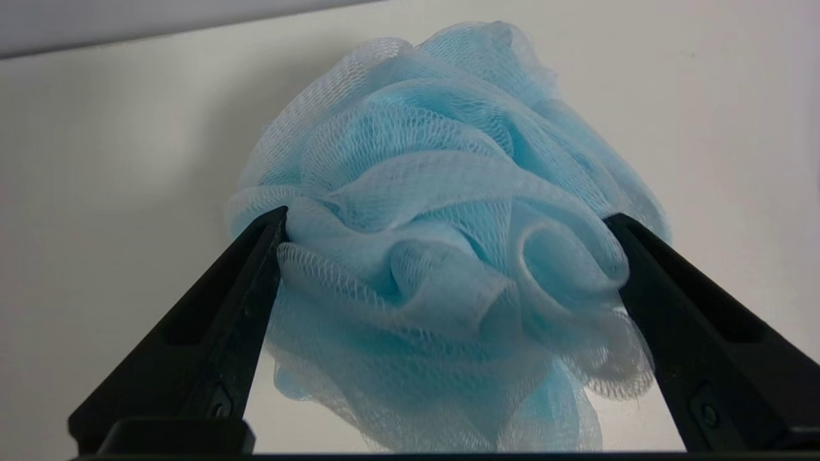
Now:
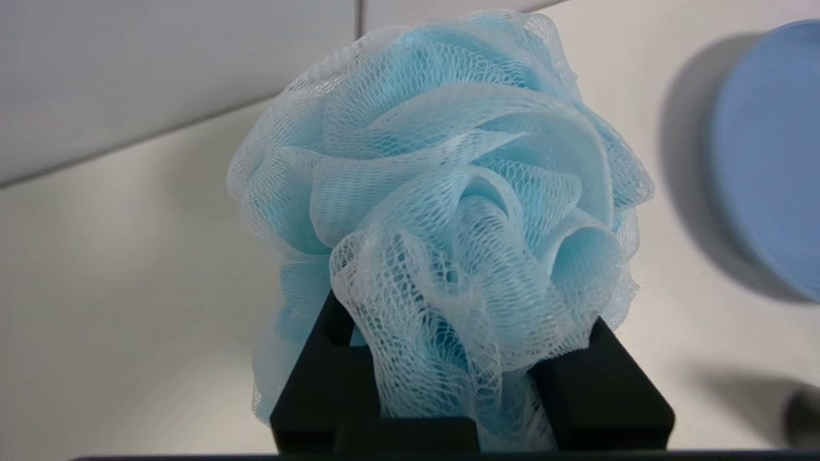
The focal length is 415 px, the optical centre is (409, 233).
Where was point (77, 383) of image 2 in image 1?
[115, 301]
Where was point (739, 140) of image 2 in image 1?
out of view
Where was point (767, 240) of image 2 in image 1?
out of view
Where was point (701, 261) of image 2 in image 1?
out of view
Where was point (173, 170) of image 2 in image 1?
[254, 66]
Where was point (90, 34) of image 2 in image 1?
out of view
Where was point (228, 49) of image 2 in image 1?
out of view
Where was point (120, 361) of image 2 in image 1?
[165, 284]
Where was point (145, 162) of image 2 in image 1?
[222, 50]
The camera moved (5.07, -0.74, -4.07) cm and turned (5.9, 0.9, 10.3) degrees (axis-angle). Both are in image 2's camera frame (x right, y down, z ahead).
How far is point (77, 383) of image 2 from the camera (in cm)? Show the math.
Same point in image 1: (115, 301)
Lens distortion: small
Corrected for the turn = (115, 301) rotated by (-5.9, -0.9, -10.3) degrees = (118, 401)
Parallax in x = 118 - 77 = 41 px
Pixels from centre = 118 - 409 = -291 px
Depth = (focal length · move right - pixels from centre · move ahead) / parallax = (415 · 5.07 - (-291) · (-4.07)) / 41 = (2104.05 - 1184.37) / 41 = 919.68 / 41 = 22.4 cm
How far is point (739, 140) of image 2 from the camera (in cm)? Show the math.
Same point in image 1: out of view, so can't triangulate
Depth by eye ≈ 28.7 cm
